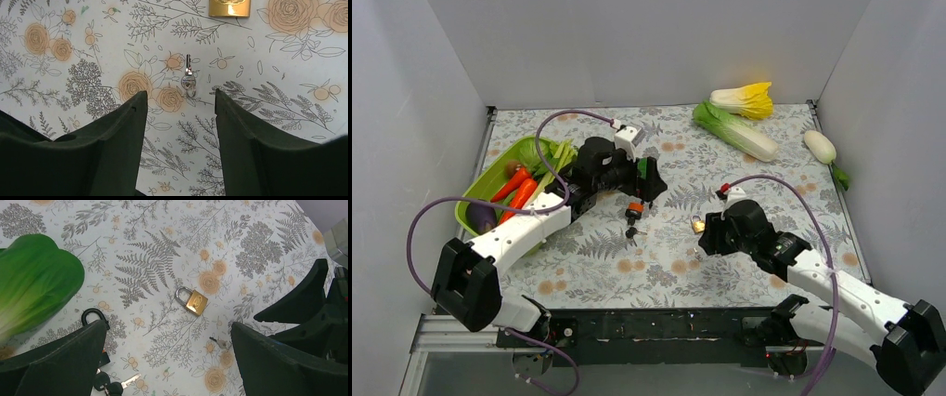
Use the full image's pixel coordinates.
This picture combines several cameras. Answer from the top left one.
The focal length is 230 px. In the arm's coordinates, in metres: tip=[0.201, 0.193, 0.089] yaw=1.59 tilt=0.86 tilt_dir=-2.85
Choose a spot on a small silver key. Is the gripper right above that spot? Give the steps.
Small silver key: pixel (188, 81)
Where the gripper would land: (206, 82)
Gap right in the picture ~ -0.018 m
Gap up in the picture ~ 0.000 m
Picture right, in the arm's axes = (cos(yaw), sin(yaw)) = (cos(1.59), sin(1.59)) = (-0.019, 1.000)
Picture up, in the arm's axes = (-sin(yaw), cos(yaw)) = (-1.000, -0.019)
Move = gap right * picture right + gap up * picture up = -0.018 * (-0.019, 1.000) + 0.000 * (-1.000, -0.019) = (0.000, -0.018) m
New position = tip + move = (0.201, 0.193) + (0.000, -0.018) = (0.201, 0.175) m
Distance to move = sqrt(0.000**2 + (-0.018)**2) = 0.018 m
Lined up (within 0.02 m)? 0.018 < 0.02, so yes
